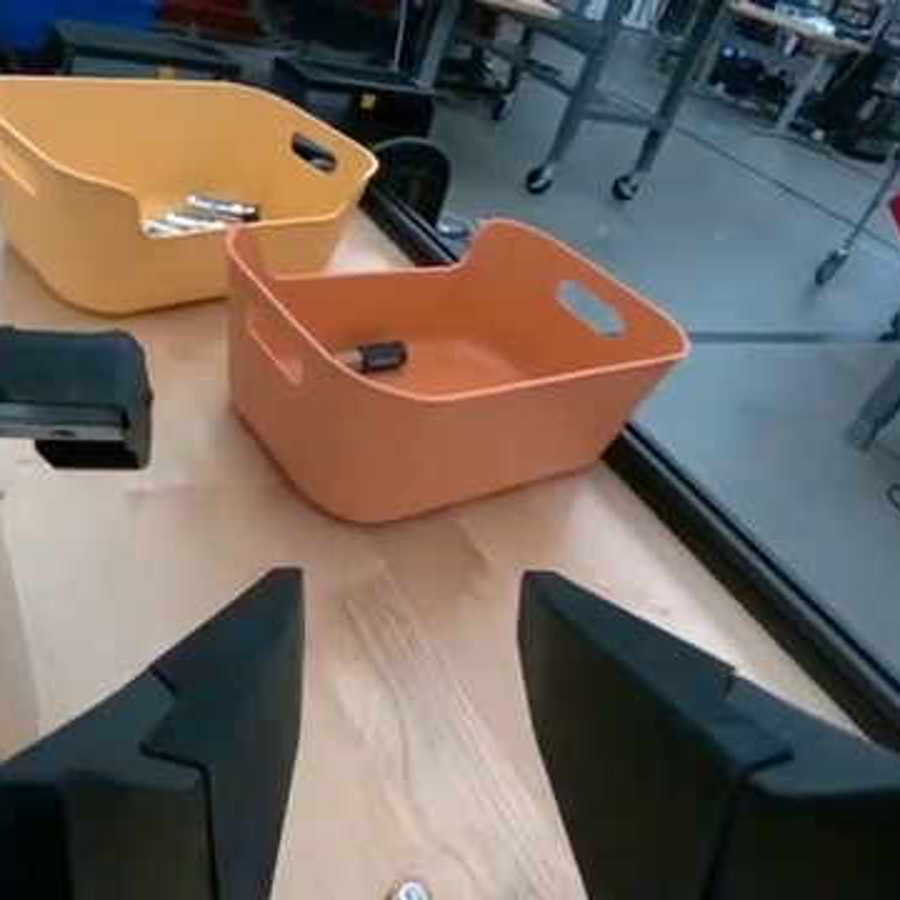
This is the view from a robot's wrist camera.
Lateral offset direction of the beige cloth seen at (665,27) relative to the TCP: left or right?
No beige cloth in view.
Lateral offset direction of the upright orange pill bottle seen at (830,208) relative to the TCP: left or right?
Not visible.
Where in the image do you see an orange bin, and how far from the camera (in cm)?
(448,363), 47.0 centimetres
